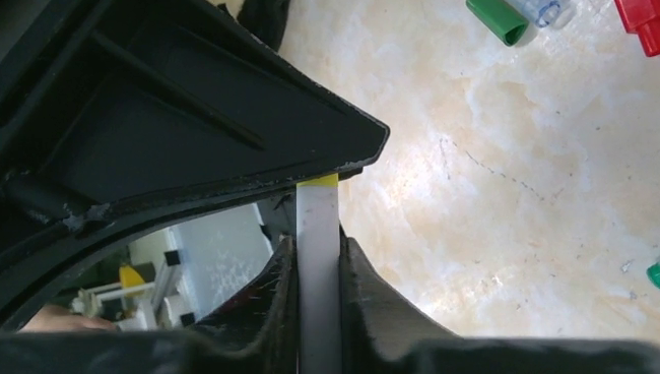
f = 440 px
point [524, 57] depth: 19.7 cm
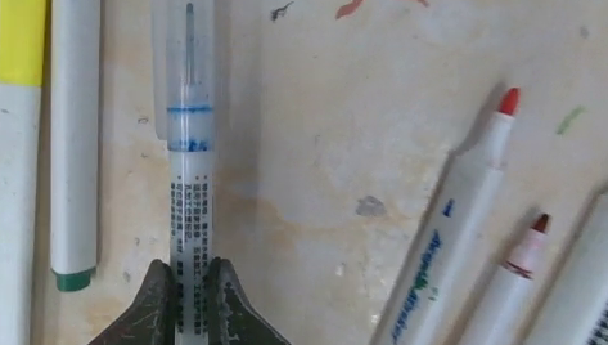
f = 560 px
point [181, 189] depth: 13.7 cm
